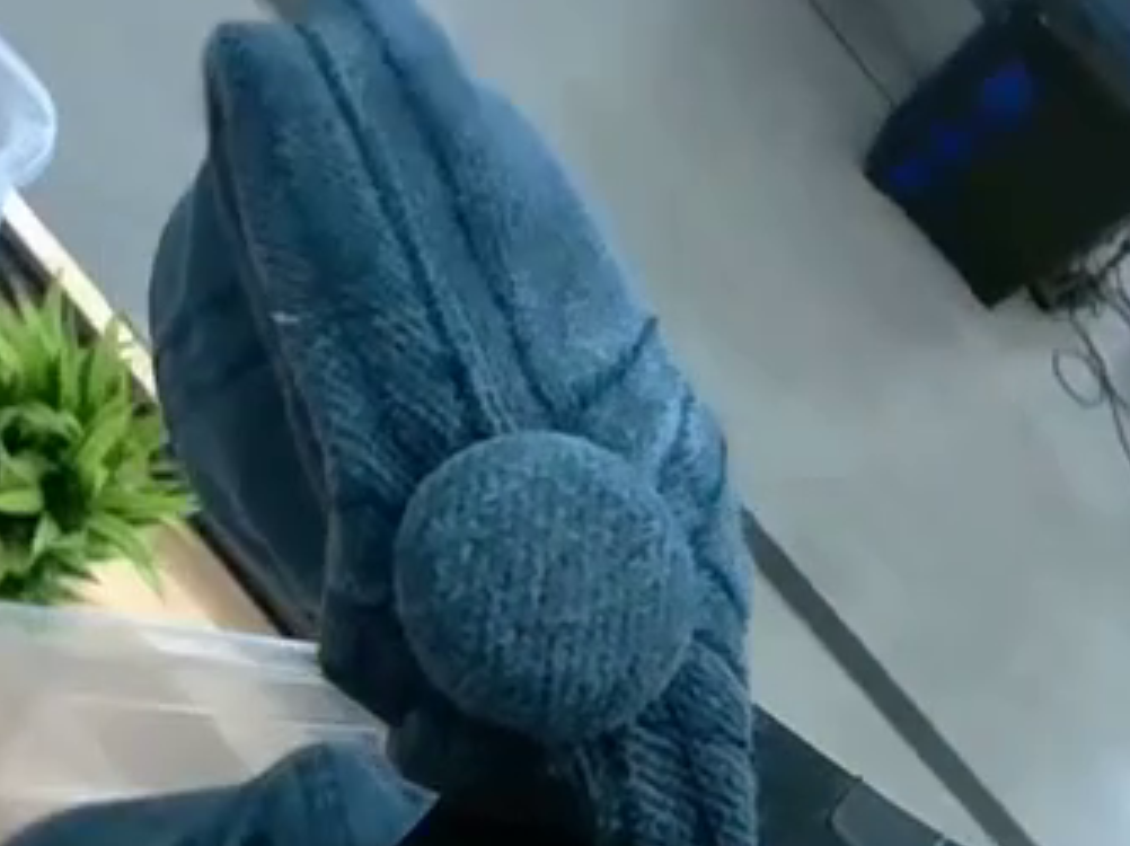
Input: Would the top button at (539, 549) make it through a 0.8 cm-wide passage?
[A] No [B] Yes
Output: A
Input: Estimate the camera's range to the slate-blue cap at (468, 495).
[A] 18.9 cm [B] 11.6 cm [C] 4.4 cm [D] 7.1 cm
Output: D
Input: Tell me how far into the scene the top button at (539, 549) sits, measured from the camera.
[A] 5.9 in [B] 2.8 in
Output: B
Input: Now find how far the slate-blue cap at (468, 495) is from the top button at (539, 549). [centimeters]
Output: 0.6 cm
